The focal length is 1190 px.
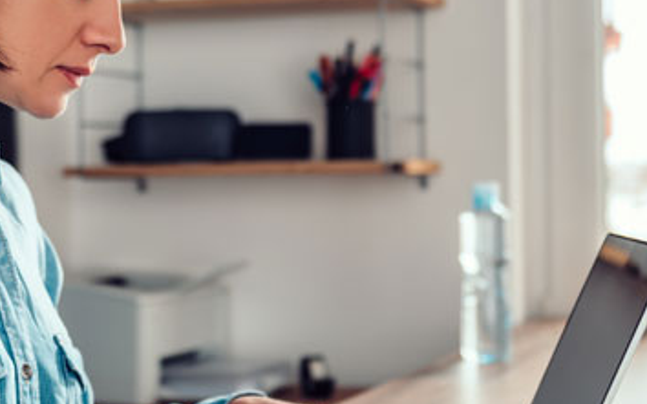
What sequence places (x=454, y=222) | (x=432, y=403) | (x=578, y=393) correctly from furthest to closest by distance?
(x=454, y=222), (x=432, y=403), (x=578, y=393)

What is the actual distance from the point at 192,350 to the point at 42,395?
1240mm

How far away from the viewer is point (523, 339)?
2.15m

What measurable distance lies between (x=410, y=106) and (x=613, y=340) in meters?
1.45

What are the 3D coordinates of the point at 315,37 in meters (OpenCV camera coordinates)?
(-0.02, -0.33, 2.36)

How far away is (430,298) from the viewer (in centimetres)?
229

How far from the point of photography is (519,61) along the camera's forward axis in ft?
7.70

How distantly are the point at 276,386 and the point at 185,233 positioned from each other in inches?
16.3

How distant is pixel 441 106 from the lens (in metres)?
2.27

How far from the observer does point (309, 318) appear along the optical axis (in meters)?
2.38

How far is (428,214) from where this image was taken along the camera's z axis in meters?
2.29

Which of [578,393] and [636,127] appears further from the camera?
[636,127]

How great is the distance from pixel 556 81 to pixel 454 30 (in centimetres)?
25

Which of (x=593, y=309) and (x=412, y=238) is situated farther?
(x=412, y=238)

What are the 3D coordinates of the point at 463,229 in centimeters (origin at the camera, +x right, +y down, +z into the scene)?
(26, 5, 224)

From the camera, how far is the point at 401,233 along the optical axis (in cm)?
231

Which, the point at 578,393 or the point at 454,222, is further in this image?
the point at 454,222

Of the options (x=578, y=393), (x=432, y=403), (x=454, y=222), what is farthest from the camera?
(x=454, y=222)

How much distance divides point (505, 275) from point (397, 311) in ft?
1.06

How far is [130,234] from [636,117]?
1063 millimetres

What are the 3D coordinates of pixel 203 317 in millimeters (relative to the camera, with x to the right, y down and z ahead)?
(-233, 224, 2321)

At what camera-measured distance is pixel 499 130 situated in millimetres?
2237

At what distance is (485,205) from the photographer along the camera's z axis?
2.02 meters
